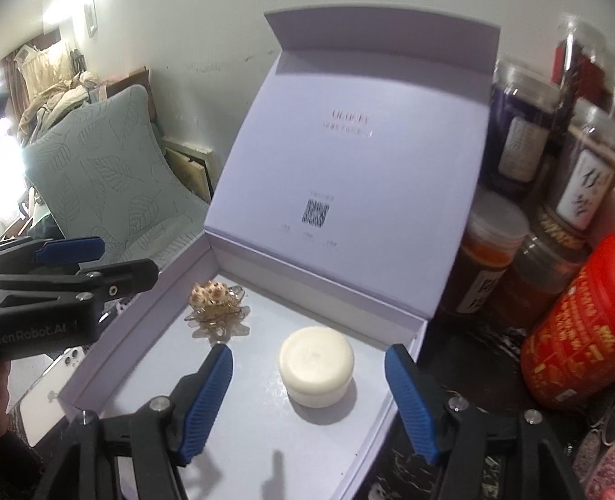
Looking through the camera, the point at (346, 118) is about 22 cm away.
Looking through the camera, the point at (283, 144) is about 24 cm away.
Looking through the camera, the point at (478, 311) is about 23 cm away.
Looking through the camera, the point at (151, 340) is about 23 cm away.
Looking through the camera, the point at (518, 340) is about 22 cm away.
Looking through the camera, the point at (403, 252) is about 19 cm away.
